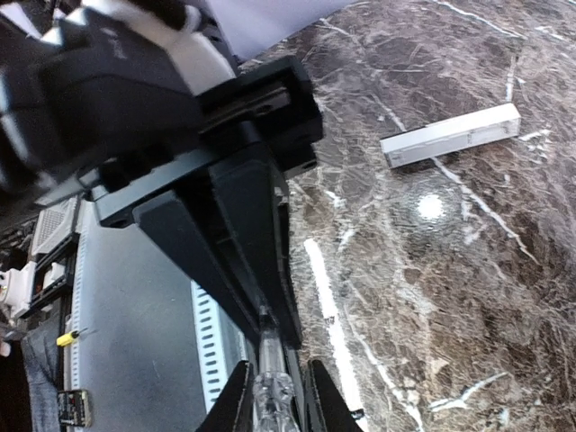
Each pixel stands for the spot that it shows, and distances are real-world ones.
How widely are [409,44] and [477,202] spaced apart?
26.3 cm

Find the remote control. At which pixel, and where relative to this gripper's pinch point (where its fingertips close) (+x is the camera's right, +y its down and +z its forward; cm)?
(450, 135), offset (16.7, -13.1, 16.9)

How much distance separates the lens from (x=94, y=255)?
22.19 inches

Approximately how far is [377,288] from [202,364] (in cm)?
21.9

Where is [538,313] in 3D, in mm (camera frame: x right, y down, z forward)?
(217, 81, 186)

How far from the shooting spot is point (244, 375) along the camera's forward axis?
0.271 feet

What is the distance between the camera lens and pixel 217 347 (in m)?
0.331

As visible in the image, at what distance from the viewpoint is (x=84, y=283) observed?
548mm

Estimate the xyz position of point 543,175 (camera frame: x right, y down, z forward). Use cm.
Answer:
(25.6, -4.0, 22.2)

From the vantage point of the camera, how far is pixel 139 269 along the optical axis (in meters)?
0.461

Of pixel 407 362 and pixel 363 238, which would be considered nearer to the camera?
pixel 407 362

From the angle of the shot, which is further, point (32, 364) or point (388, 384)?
point (32, 364)

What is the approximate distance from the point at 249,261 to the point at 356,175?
25.5 cm

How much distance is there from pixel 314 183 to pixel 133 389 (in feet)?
1.268

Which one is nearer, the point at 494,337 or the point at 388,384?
the point at 494,337

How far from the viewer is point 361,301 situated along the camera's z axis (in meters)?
0.275

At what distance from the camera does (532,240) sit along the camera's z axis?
0.691 ft

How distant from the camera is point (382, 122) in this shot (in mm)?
342
